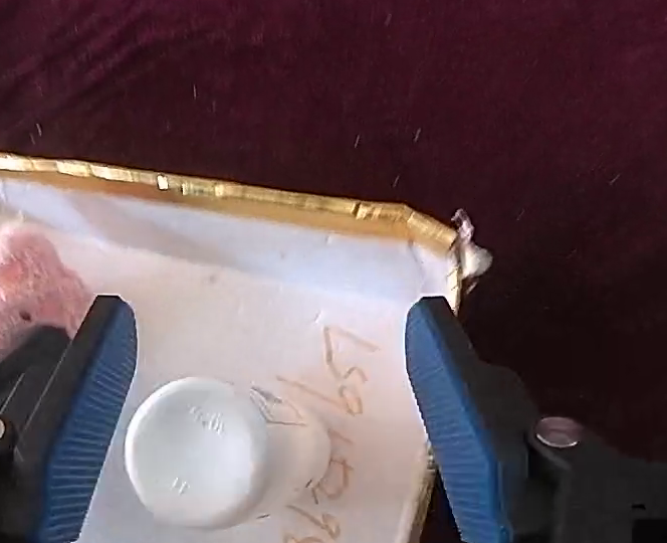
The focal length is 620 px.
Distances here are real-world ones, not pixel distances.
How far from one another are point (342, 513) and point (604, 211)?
11.0 cm

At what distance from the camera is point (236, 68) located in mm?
209

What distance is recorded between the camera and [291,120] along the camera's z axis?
19.8 cm

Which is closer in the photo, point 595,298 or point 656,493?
point 656,493

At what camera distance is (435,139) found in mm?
184

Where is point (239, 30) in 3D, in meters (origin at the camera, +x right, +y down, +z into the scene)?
(-0.034, -0.088, 0.213)

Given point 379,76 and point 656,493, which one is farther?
point 379,76

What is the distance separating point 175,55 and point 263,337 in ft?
0.373

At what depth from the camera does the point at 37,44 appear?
0.238m

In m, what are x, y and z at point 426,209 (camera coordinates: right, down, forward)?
(0.027, -0.018, 0.179)

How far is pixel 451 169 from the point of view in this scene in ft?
0.591

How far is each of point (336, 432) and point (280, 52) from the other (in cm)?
12.8

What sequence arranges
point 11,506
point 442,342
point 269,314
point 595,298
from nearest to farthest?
point 11,506 → point 442,342 → point 595,298 → point 269,314

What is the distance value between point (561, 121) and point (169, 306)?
13.3 cm

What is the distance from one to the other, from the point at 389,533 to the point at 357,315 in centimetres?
6.2

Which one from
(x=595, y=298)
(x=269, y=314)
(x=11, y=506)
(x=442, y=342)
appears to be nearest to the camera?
(x=11, y=506)

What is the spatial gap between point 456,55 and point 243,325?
0.108 metres

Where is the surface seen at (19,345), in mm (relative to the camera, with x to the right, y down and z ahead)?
(-86, 24, 157)

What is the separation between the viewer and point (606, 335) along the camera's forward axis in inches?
6.22

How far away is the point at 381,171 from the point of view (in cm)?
18.6

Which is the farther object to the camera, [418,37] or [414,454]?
[418,37]

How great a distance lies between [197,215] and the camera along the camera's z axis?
0.544 feet

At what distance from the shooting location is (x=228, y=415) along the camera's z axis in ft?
0.390
